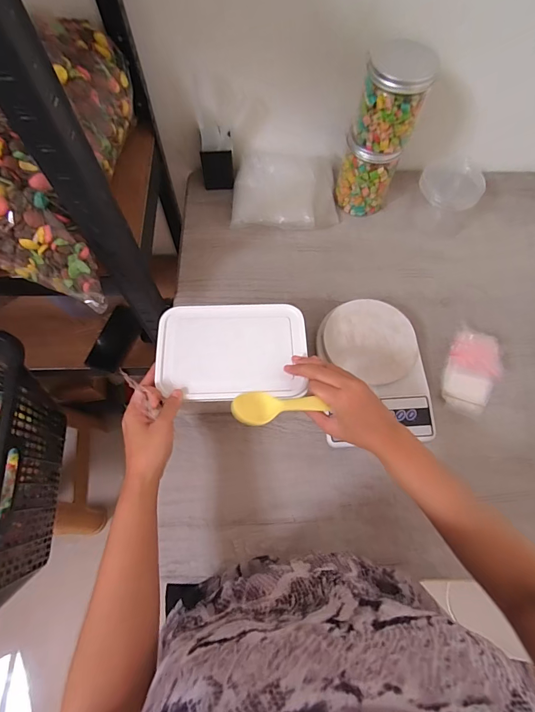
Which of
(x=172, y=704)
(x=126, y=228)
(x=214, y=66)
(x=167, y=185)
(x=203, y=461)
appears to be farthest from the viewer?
(x=167, y=185)

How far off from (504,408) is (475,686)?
1.366 feet

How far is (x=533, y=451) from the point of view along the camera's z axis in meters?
0.516

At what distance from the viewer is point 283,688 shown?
0.668ft

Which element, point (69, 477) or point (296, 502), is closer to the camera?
point (296, 502)

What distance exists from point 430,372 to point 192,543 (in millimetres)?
403

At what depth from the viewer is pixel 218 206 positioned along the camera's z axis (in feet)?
2.212

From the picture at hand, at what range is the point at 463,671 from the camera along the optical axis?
20.7cm

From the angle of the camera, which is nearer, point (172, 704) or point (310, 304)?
point (172, 704)

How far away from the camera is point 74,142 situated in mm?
342

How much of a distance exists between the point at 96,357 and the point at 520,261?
1058 millimetres

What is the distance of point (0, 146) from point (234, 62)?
37.7 centimetres

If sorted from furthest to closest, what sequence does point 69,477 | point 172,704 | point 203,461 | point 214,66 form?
point 69,477
point 214,66
point 203,461
point 172,704

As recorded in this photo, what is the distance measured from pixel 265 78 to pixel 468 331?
1.683 ft

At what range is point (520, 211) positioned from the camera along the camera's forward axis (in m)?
0.676

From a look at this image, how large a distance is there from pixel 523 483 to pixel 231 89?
73.3 cm

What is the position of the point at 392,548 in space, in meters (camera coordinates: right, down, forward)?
(0.156, 0.241, 0.467)

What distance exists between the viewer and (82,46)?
0.466m

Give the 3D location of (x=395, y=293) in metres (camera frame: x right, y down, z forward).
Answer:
(0.212, -0.104, 0.616)

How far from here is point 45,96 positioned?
0.300 metres

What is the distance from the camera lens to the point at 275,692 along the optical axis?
0.663 feet

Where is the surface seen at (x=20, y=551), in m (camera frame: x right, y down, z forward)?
(-0.394, 0.312, 0.594)

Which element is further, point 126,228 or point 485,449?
point 485,449
